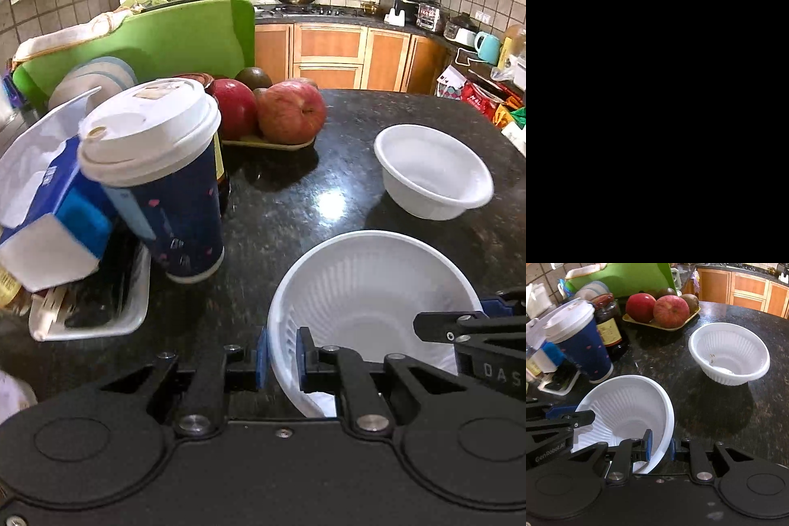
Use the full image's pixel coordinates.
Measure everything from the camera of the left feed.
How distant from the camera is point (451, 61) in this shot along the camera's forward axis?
1601 mm

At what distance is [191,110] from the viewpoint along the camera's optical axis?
14.3cm

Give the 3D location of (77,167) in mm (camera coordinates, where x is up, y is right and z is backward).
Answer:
(70, -139, -185)

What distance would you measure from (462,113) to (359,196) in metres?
0.38

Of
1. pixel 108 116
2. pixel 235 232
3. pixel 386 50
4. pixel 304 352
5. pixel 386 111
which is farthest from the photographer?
pixel 386 50

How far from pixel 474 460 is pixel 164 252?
0.689 feet

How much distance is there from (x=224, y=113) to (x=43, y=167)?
0.21 metres

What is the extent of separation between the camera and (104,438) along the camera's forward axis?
5.1 cm

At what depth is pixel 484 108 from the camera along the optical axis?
139.5cm

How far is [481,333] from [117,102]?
0.774 ft

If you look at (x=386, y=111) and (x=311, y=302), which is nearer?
(x=311, y=302)

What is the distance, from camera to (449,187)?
0.29 metres

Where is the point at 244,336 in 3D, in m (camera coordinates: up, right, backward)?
(-0.055, -0.014, -0.222)

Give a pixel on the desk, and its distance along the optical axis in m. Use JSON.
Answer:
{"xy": [323, 202], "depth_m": 0.299}

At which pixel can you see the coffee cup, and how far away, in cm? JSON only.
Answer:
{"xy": [160, 178], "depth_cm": 15.2}

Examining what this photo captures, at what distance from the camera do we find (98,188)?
0.20 meters

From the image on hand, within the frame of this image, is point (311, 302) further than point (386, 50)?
No

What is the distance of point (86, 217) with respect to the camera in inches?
7.31

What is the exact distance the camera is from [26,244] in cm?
16.9
